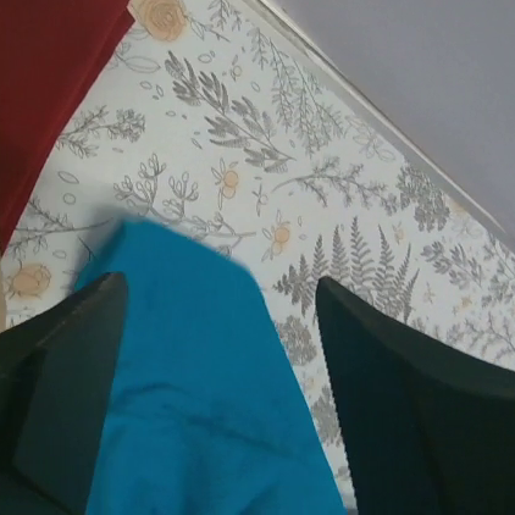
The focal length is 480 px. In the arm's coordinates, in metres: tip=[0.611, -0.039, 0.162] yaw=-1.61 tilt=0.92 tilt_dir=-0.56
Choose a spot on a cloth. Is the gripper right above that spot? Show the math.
Cloth: at (210, 432)
Spot straight below the gripper: (84, 235)
Gap right in the picture ≈ 0.083 m
Gap up in the picture ≈ -0.141 m
Picture right, in the arm's axes = (cos(yaw), sin(yaw)) = (cos(-1.61), sin(-1.61)) = (-0.039, -0.999)
Picture up, in the arm's axes = (-sin(yaw), cos(yaw)) = (0.999, -0.039)
Move = gap right · picture right + gap up · picture up = 0.083 · (-0.039, -0.999) + (-0.141) · (0.999, -0.039) = (-0.144, -0.077) m
Target = tip + move = (0.611, -0.039) + (-0.144, -0.077) = (0.467, -0.116) m
Length of the move = √((-0.144)² + (-0.077)²) = 0.163 m
Lined up (within 0.02 m)? 0.163 ≥ 0.02, so no
